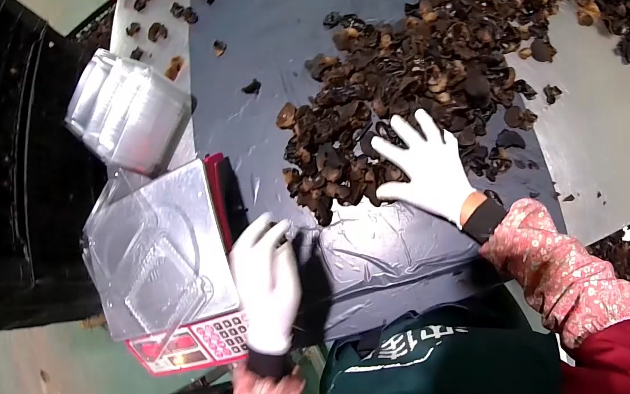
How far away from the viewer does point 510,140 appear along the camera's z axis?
46.8 centimetres

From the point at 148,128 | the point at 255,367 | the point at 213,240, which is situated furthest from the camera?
the point at 148,128

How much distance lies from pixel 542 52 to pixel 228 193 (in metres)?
0.59

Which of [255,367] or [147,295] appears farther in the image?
[147,295]

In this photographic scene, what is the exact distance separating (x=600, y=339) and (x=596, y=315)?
37 millimetres

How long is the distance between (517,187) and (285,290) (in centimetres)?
37.5

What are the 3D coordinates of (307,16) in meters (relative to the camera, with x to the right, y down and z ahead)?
(-0.030, -0.337, 0.595)

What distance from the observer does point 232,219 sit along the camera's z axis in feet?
1.73

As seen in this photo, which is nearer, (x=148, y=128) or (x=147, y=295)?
(x=147, y=295)

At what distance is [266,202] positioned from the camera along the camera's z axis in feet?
1.87

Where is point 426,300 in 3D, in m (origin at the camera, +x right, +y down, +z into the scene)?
(0.164, 0.158, 0.491)

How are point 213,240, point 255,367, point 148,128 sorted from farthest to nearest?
point 148,128, point 213,240, point 255,367

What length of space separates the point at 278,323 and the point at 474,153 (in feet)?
1.19

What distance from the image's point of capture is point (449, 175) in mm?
439

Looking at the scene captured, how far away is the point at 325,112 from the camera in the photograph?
0.54 meters

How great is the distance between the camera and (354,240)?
0.52 m

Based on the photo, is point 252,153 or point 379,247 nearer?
point 379,247

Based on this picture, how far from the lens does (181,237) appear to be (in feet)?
1.58

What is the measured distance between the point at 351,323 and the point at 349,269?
8.7 cm

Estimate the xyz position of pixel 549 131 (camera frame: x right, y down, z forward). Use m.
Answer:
(0.380, -0.110, 0.469)

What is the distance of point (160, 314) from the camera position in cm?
47.7

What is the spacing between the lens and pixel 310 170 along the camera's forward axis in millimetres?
541

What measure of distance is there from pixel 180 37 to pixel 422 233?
63.9cm
